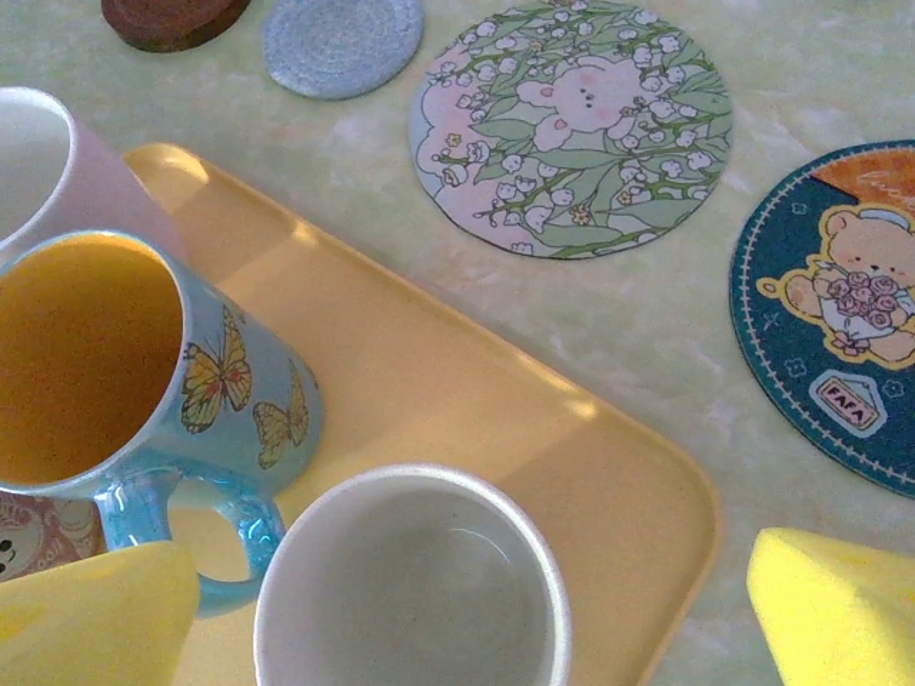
- how far is the yellow tray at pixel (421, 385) in front of gripper along the direction its pointing
A rough figure will do.
- about 168 millimetres
- find the forward offset of the brown coaster at pixel (150, 25) from the fingertips along the approach axis
A rough figure will do.
- about 356 millimetres
- In which direction and by how much should the end effector translate sideways to align with the brown coaster at pixel (150, 25)? A rough figure will do.
- left: 211 millimetres
- For alignment with the yellow tray, what lateral step should the arm take? A rough figure will do.
- left: 21 millimetres
- Is the round grey-blue coaster at pixel (329, 49) to your left, gripper-wise?
- yes
- What's the along-axis gap between the gripper tips and the round grey-blue coaster at pixel (329, 49)? A rough figure will do.
- about 326 millimetres
- gripper cam: up or down to line up with the brown coaster at pixel (150, 25)?
- up
